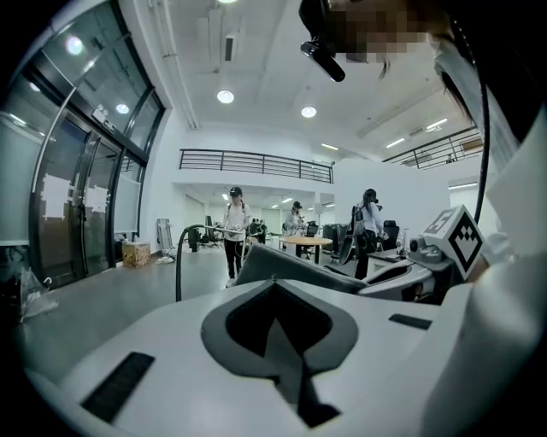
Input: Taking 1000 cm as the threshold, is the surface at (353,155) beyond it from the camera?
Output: Nope.
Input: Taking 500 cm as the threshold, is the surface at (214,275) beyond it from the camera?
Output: Nope.
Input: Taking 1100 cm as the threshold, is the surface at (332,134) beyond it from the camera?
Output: Nope.
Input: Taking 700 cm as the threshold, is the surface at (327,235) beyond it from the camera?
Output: Nope.
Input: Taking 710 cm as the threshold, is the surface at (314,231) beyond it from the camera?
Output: Nope.
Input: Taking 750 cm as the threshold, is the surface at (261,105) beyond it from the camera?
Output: Nope.
